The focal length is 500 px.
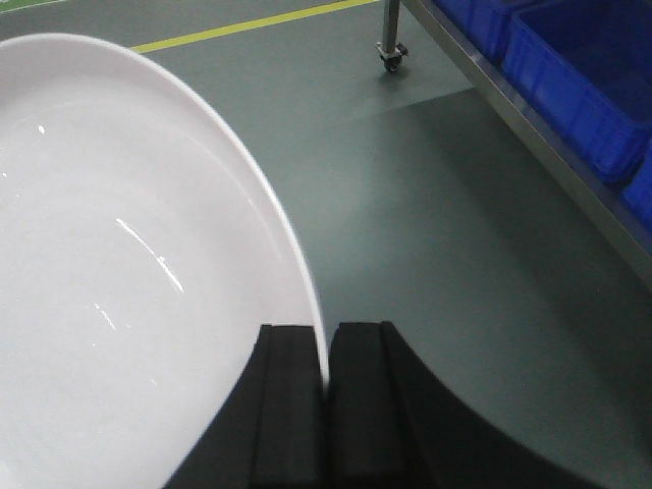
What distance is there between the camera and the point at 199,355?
0.519 ft

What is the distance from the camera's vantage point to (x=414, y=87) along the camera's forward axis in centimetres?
184.0

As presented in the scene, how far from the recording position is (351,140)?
1685mm

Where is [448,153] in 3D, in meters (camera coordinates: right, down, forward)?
(0.400, -0.241, 1.639)

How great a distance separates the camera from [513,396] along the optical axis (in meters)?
1.17

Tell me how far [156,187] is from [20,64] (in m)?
0.06

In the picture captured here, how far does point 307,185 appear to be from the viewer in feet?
5.16

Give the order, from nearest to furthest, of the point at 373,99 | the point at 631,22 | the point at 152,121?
the point at 152,121, the point at 631,22, the point at 373,99

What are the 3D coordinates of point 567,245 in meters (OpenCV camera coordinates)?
(0.674, 0.050, 1.410)

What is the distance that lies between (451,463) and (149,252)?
0.12 m

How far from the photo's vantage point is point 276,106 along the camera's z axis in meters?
1.79

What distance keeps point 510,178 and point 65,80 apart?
1.55 metres

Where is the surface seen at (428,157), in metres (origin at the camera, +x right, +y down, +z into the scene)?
(0.332, -0.226, 1.630)

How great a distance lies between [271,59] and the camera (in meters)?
1.96

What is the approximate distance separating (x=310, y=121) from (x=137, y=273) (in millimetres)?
1625

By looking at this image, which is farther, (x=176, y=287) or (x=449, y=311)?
(x=449, y=311)

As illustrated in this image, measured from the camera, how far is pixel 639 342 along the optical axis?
1.23m

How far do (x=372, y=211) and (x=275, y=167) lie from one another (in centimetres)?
35.1

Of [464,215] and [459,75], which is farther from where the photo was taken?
[459,75]

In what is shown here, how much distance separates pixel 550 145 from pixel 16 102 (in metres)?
1.10

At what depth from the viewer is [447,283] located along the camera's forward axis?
135.1 cm

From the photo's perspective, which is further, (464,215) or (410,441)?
(464,215)

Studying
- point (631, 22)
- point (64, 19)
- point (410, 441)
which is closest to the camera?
point (410, 441)
